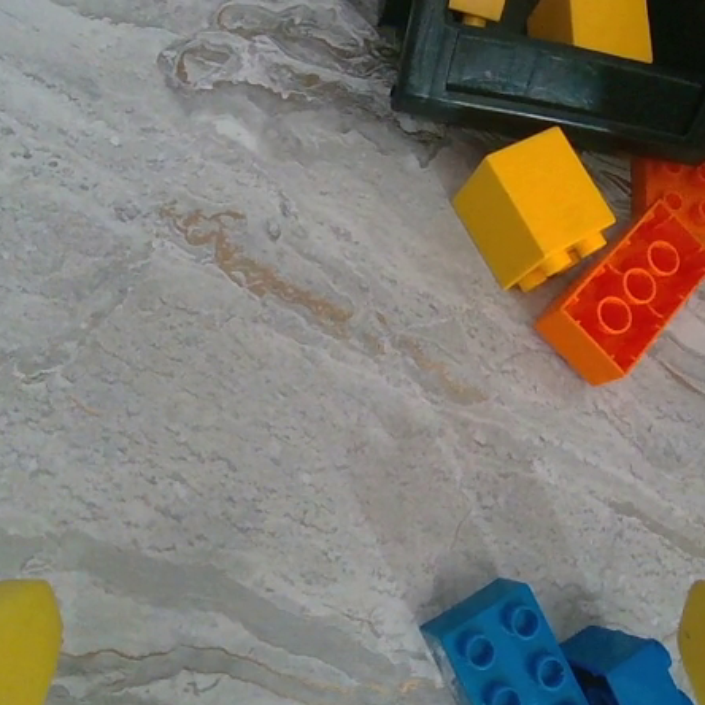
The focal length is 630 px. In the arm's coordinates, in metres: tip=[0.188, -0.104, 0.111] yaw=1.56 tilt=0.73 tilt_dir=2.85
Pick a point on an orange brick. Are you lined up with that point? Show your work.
Orange brick: pixel (626, 291)
Where the gripper would land if it went straight down: (288, 578)
Gap right in the image ≈ 0.110 m
Gap up in the image ≈ 0.093 m
Image right, in the arm's axes = (cos(yaw), sin(yaw)) = (cos(1.56), sin(1.56)) = (0.011, 1.000)
Image up, in the arm's axes = (-sin(yaw), cos(yaw)) = (-1.000, 0.011)
Move = gap right × image right + gap up × image up = 0.110 × (0.011, 1.000) + 0.093 × (-1.000, 0.011) = (-0.092, 0.111) m
New position = tip + move = (0.188, -0.104) + (-0.092, 0.111) = (0.096, 0.007) m
Length of the move = √((-0.092)² + 0.111²) = 0.144 m
Lined up (within 0.02 m)? 0.144 ≥ 0.02, so no
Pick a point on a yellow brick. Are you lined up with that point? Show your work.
Yellow brick: pixel (534, 205)
Where the gripper would land if it went straight down: (288, 578)
Gap right in the image ≈ 0.072 m
Gap up in the image ≈ 0.116 m
Image right, in the arm's axes = (cos(yaw), sin(yaw)) = (cos(1.56), sin(1.56)) = (0.011, 1.000)
Image up, in the arm's axes = (-sin(yaw), cos(yaw)) = (-1.000, 0.011)
Move = gap right × image right + gap up × image up = 0.072 × (0.011, 1.000) + 0.116 × (-1.000, 0.011) = (-0.115, 0.073) m
New position = tip + move = (0.188, -0.104) + (-0.115, 0.073) = (0.073, -0.031) m
Length of the move = √((-0.115)² + 0.073²) = 0.136 m
Lined up (within 0.02 m)? 0.136 ≥ 0.02, so no
